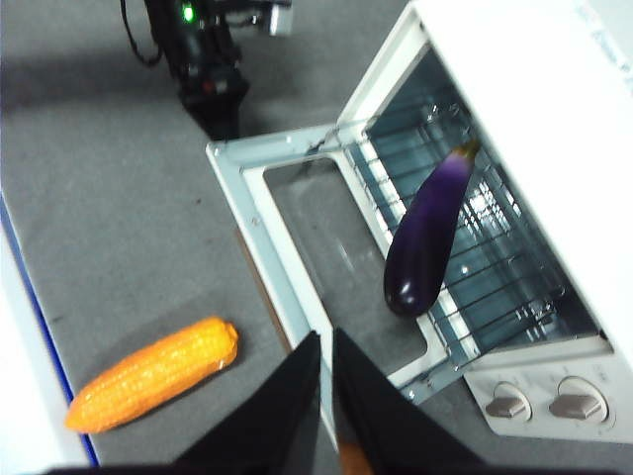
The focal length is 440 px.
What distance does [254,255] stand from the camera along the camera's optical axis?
353 mm

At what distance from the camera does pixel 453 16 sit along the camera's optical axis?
0.329m

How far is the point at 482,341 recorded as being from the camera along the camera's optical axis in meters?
0.414

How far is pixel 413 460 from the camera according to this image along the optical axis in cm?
6.5

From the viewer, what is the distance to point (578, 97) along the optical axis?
345 mm

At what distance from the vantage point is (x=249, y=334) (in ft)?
1.358

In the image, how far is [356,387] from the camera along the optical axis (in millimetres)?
87

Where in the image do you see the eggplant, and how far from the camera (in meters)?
(427,233), 0.381 meters

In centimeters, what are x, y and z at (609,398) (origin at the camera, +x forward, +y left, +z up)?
(30.6, -19.6, -11.1)

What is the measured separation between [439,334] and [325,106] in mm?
295

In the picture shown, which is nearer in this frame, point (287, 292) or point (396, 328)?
point (287, 292)

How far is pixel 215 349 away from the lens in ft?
1.172

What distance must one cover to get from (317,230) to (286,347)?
0.422 feet

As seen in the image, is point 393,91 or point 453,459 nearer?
point 453,459

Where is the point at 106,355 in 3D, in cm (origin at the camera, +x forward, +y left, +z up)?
(37.0, 18.0, -9.9)

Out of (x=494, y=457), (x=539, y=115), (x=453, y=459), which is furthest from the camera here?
(x=494, y=457)

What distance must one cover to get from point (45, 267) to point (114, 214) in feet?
0.234

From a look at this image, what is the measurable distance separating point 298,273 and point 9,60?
14.02 inches
